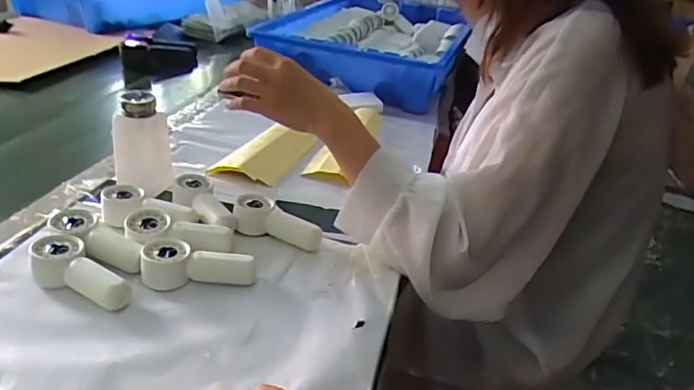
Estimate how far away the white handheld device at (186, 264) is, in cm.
53.4
